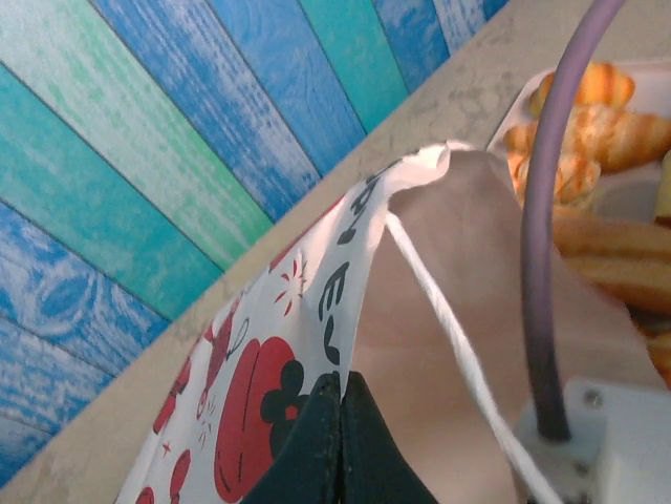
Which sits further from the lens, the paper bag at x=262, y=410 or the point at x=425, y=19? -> The point at x=425, y=19 sits farther back.
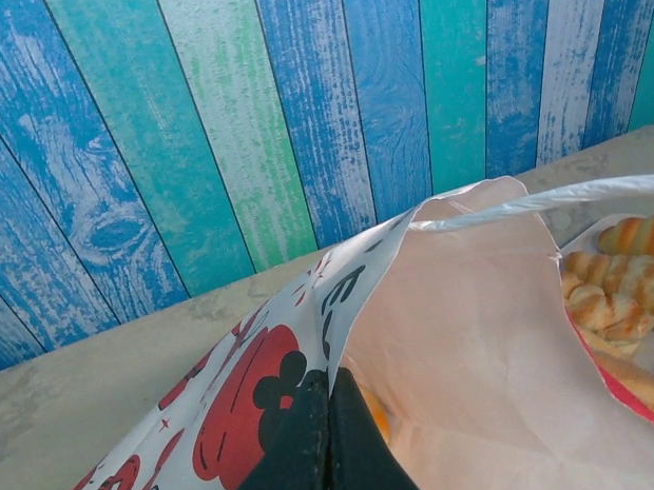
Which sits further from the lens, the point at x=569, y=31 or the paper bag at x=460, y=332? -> The point at x=569, y=31 sits farther back.
